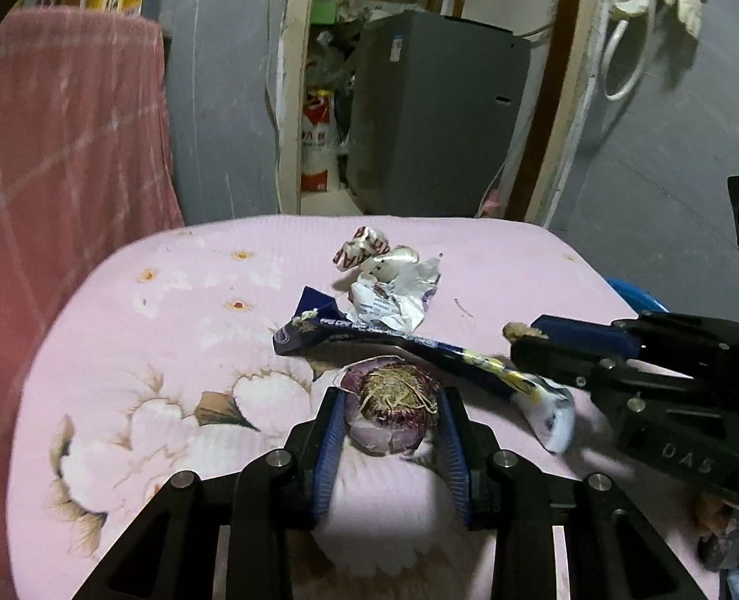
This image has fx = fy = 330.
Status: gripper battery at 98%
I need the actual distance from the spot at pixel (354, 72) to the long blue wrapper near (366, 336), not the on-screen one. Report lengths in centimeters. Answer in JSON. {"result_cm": 146}
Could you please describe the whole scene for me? A black gripper with blue pads is closing around a purplish bulb on a surface covered in pink floral fabric, with wrappers and crumpled scraps lying behind it. Another black gripper reaches in from the right. In the background, a doorway between grey walls shows a large dark grey appliance and some stored items.
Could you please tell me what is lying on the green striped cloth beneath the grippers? The cloth beneath the grippers is actually pink with a floral pattern, and a purplish bulb, a long wrapper and some crumpled scraps are lying on it.
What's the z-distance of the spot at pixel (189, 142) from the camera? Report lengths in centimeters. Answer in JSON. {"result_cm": 49}
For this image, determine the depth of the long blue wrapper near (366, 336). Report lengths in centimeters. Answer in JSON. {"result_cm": 14}
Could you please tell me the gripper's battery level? It is at 98%.
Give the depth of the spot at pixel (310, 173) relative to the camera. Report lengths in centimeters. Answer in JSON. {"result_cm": 146}
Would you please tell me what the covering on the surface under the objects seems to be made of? It seems to be made of fabric.
